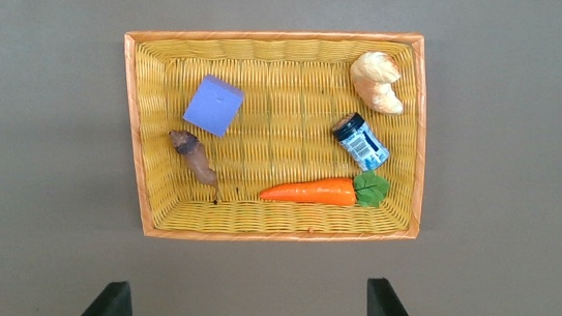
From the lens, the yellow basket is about 538 mm away.
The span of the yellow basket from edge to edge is 394 mm.
